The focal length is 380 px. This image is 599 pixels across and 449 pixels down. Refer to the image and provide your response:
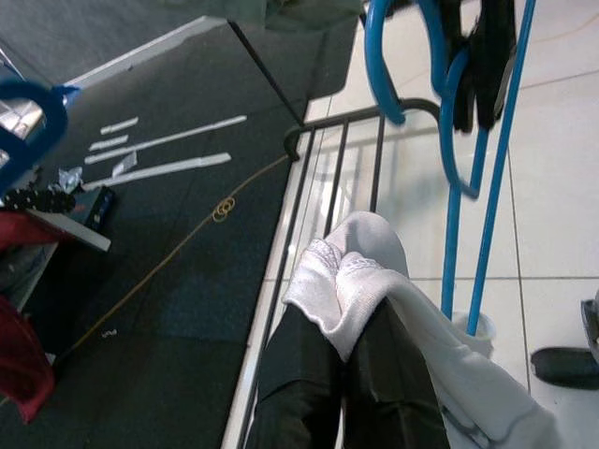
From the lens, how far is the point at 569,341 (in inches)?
26.59

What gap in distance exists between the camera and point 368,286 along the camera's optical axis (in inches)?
2.98

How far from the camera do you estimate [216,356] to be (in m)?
0.983

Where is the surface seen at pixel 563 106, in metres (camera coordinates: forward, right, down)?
(0.917, 0.632, -0.290)

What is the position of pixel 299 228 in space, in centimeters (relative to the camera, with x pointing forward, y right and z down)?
(110.1, -1.1, 1.0)

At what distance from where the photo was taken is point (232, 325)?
101.0 centimetres

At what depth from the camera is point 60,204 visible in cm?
109.0

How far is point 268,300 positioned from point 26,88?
901 millimetres

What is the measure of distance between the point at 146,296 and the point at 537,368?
1079mm

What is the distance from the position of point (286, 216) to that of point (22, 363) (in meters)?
0.894

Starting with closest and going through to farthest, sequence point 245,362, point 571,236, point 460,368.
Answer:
1. point 460,368
2. point 571,236
3. point 245,362

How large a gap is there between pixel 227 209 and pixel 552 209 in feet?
2.979

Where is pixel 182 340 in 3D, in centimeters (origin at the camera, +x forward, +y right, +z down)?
(106.3, -34.2, 32.6)

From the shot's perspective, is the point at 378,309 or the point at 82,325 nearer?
the point at 378,309

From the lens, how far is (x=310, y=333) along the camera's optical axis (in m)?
0.069

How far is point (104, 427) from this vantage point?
3.375ft

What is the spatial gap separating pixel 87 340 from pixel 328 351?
142.4cm

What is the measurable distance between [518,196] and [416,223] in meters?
0.229

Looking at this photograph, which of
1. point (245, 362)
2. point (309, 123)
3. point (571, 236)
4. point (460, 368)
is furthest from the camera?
point (309, 123)

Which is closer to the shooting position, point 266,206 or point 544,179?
point 544,179

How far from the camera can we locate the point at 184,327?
1082mm

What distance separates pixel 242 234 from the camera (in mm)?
1171
